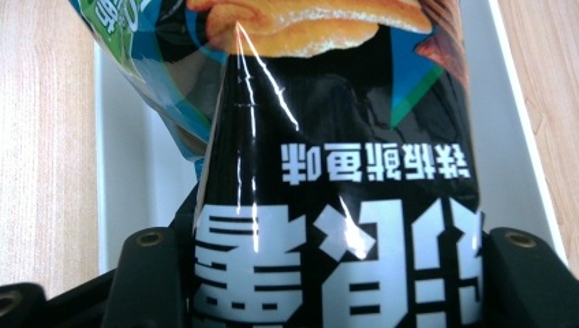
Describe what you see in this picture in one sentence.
A shiny, mostly black snack bag with upside-down white Chinese lettering fills the middle of the view between black gripper parts, with a white surface and light wood grain behind it.

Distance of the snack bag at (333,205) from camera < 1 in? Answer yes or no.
No.

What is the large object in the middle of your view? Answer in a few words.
a bag of chips

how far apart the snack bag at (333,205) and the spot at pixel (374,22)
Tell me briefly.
Somewhere around 1.6 in.

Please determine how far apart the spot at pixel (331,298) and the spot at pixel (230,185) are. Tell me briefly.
Approximately 1.2 in.

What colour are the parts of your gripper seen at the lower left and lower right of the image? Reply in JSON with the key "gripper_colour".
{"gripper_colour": "black"}

